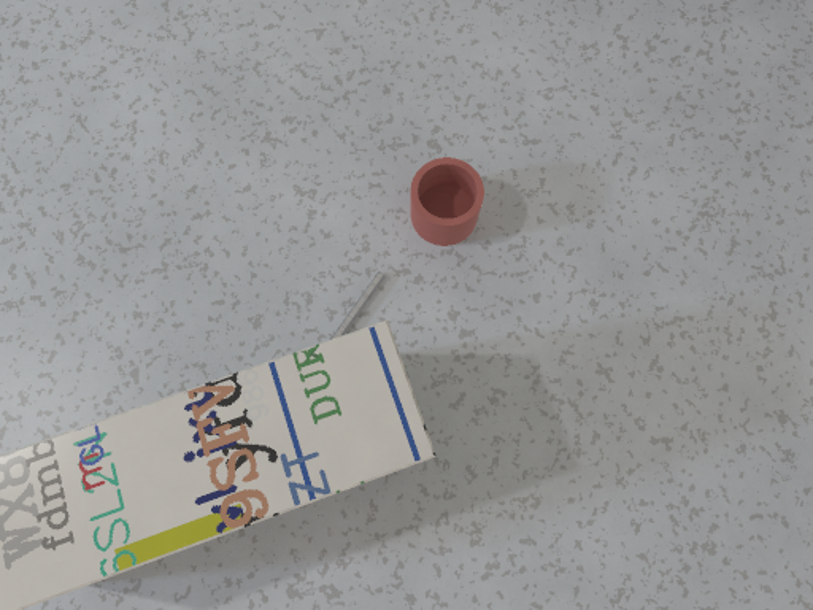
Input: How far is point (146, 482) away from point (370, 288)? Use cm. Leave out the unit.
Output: 13
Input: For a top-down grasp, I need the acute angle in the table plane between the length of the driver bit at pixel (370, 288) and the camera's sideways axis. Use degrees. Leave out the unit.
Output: 56
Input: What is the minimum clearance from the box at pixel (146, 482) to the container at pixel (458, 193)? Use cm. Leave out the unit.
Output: 6
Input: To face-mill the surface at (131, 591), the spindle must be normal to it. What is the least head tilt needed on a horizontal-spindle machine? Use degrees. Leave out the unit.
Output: 90
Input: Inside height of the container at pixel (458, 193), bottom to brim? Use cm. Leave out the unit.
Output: 2
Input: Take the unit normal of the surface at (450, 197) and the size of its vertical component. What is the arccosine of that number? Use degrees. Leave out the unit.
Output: 0
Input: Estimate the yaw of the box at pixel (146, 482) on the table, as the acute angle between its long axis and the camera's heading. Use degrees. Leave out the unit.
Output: 72
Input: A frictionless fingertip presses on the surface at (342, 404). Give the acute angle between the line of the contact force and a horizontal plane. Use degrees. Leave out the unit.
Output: 90
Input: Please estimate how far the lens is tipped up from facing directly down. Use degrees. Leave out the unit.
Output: 14
